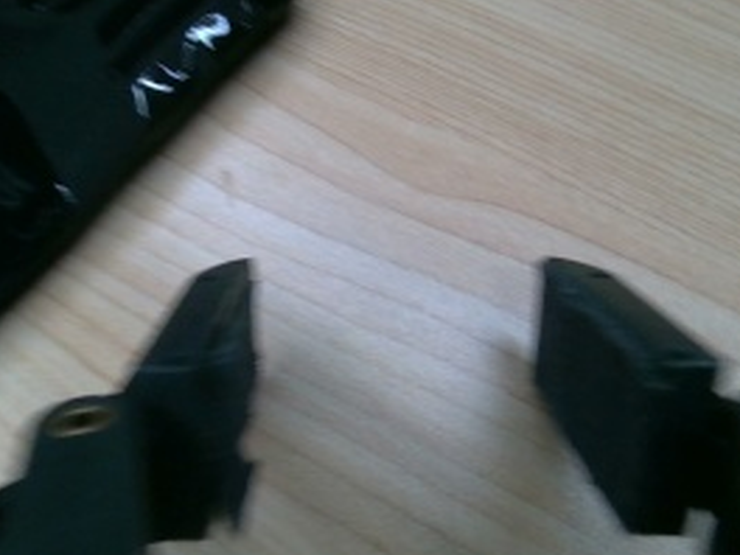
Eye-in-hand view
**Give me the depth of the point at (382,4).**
16.1 cm from the camera.

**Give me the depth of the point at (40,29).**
13.1 cm from the camera.

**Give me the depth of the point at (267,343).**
11.5 cm from the camera.

